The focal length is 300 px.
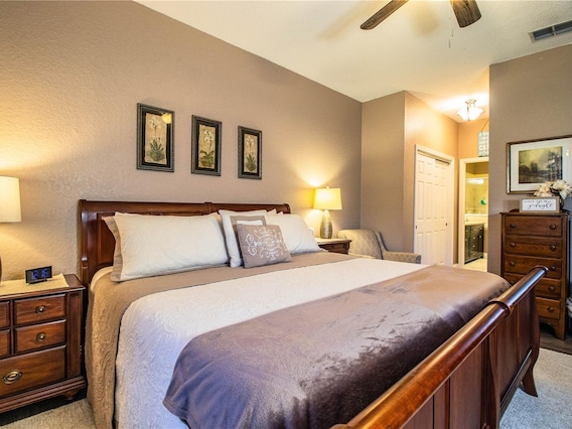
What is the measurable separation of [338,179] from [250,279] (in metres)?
2.90

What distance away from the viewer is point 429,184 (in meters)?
4.84

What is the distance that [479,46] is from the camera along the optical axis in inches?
122

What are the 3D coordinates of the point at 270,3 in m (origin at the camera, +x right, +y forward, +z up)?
(-0.13, 2.41, 1.70)

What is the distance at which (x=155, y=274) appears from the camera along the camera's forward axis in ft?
5.83

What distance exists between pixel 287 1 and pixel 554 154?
3.08 m

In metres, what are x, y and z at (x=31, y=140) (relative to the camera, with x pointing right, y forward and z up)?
(-1.71, 1.97, 0.50)

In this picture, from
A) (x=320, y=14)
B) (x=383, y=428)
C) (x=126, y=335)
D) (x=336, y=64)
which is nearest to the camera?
(x=383, y=428)

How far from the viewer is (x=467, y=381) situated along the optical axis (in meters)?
1.09

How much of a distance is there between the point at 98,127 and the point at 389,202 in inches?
142

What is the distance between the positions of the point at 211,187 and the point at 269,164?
79cm

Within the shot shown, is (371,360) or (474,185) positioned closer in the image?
(371,360)

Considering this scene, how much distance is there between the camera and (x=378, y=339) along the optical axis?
932 mm

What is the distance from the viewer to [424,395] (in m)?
0.66

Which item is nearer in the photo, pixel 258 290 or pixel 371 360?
pixel 371 360

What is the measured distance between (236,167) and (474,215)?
6901mm

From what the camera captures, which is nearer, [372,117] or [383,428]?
[383,428]

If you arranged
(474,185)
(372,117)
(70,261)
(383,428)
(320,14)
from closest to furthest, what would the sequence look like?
(383,428) → (70,261) → (320,14) → (372,117) → (474,185)

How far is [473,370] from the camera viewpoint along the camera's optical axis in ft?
3.76

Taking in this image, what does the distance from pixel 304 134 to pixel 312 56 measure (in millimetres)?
874

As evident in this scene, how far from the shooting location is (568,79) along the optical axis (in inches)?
122

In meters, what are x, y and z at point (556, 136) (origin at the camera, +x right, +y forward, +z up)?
(2.79, 3.16, 0.81)

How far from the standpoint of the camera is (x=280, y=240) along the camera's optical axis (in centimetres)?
228
